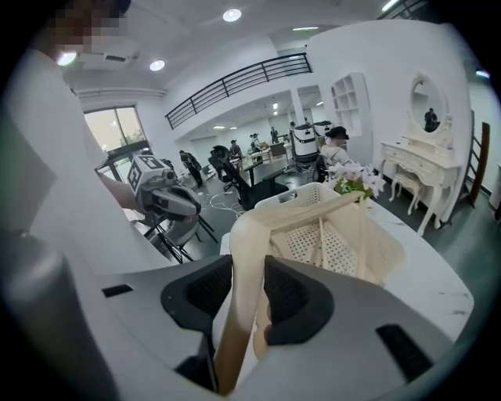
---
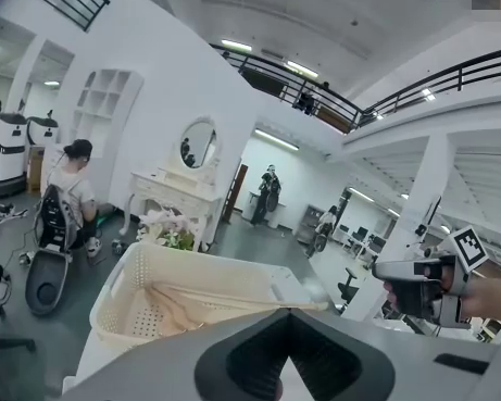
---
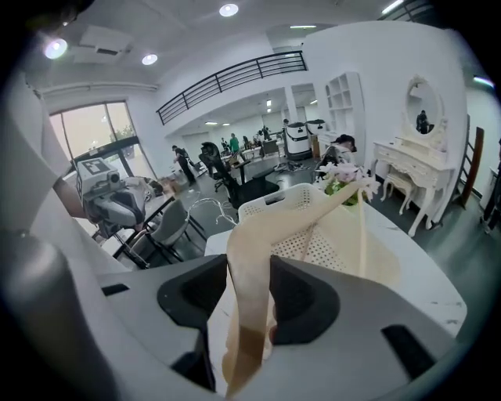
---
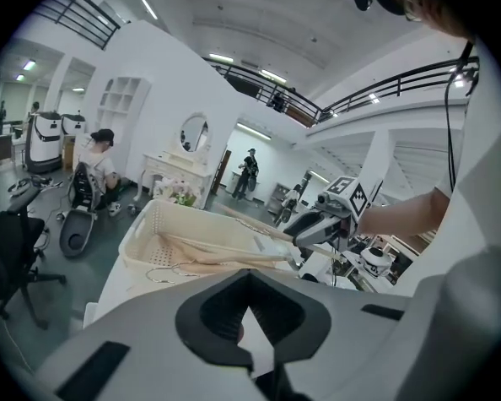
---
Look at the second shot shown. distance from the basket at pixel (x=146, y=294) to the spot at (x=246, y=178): 14.0 ft
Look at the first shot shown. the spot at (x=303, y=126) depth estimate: 9.5 ft
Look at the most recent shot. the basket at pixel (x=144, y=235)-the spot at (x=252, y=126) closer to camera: the basket at pixel (x=144, y=235)
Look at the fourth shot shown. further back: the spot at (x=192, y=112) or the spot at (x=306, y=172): the spot at (x=306, y=172)
